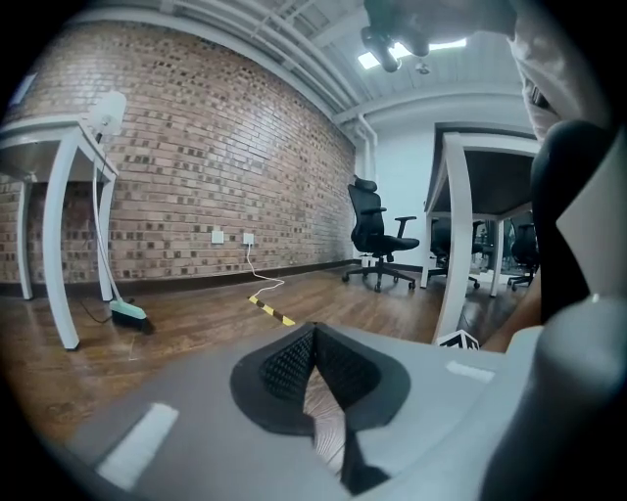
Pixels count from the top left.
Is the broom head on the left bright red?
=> No, it's pale green.
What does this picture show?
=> A wide-angle view of an office room with a brick wall, wooden floor, white-legged tables, black office chairs and a broom, with a dark gripper in the foreground.
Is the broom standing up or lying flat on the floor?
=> Standing up
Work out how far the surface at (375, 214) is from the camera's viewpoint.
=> ~159 centimeters
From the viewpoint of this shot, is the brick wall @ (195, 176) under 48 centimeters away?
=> no
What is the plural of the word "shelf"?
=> Shelves
